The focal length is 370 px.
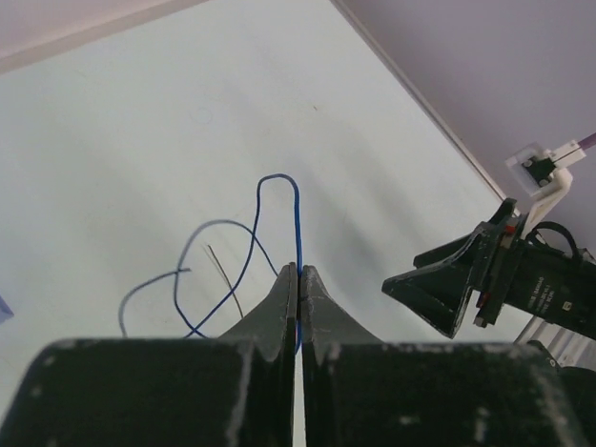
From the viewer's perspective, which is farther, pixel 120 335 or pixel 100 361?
pixel 120 335

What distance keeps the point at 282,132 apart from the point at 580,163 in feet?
1.524

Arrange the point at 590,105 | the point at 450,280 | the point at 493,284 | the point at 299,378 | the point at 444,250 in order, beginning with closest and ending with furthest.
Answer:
the point at 299,378
the point at 493,284
the point at 450,280
the point at 444,250
the point at 590,105

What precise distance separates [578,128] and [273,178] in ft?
1.508

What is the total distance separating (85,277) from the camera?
1.373 feet

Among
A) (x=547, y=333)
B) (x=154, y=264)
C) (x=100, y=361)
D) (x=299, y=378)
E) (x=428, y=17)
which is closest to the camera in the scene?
(x=100, y=361)

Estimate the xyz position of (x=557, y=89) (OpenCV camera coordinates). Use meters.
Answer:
(0.380, -0.197, 0.537)

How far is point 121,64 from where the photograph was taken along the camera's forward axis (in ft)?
1.676

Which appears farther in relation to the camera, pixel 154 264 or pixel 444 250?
pixel 154 264

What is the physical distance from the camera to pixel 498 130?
0.639m

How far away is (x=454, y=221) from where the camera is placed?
587 mm

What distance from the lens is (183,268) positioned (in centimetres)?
45.1

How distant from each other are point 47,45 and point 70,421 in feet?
2.011

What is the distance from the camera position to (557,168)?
0.902 feet

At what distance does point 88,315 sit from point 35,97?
0.281 metres

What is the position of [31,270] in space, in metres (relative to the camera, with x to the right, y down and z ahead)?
(-0.290, 0.051, 0.407)

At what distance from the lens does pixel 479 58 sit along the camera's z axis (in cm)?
59.6

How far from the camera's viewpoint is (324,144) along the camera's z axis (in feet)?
1.847

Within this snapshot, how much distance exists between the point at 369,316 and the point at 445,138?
1.131ft

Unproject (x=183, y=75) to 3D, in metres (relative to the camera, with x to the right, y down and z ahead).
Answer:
(-0.163, -0.210, 0.532)

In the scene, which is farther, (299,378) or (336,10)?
(336,10)

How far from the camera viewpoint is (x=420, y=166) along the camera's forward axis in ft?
1.974

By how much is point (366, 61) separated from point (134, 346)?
68.4cm
